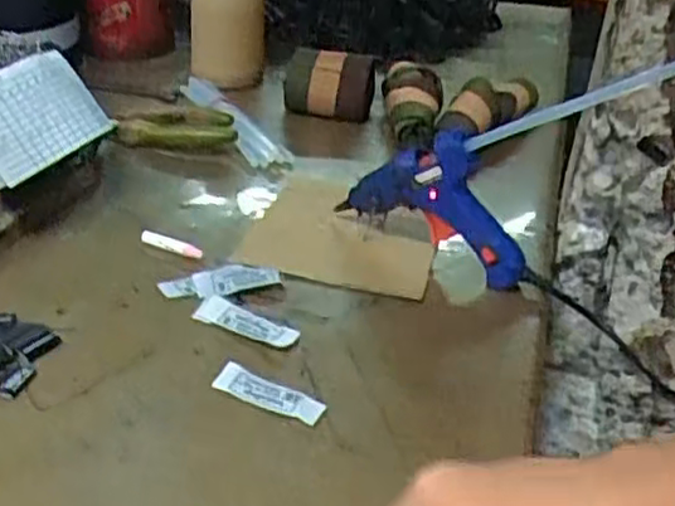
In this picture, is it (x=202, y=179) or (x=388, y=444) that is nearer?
(x=388, y=444)

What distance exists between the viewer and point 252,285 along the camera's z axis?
0.542 metres

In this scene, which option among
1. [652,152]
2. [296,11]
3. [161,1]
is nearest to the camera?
[652,152]

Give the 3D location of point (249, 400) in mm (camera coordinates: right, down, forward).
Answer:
(-48, 82, 455)

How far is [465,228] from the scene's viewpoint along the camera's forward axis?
1.835 ft

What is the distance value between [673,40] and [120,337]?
13.95 inches

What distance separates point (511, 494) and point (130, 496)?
0.197 meters

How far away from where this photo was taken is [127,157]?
69.8 centimetres

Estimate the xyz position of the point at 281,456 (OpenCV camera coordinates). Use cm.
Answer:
(-2.9, 10.4, 42.4)

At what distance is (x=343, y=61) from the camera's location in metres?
0.794

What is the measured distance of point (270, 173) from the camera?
70.7 cm

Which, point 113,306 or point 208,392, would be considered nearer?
point 208,392

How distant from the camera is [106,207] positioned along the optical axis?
62.6 cm

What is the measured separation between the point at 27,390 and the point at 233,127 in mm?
350

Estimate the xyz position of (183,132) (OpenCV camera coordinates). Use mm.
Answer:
(-136, -106, 725)

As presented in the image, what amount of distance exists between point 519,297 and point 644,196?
0.099 metres

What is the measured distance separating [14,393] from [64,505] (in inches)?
3.35

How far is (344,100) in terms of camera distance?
87.9 cm

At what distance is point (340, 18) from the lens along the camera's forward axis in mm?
1042

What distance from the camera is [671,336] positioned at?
1.809 ft

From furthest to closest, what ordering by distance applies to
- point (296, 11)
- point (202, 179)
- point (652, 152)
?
point (296, 11) → point (202, 179) → point (652, 152)

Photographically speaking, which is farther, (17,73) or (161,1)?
(161,1)

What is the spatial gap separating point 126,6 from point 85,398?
593mm
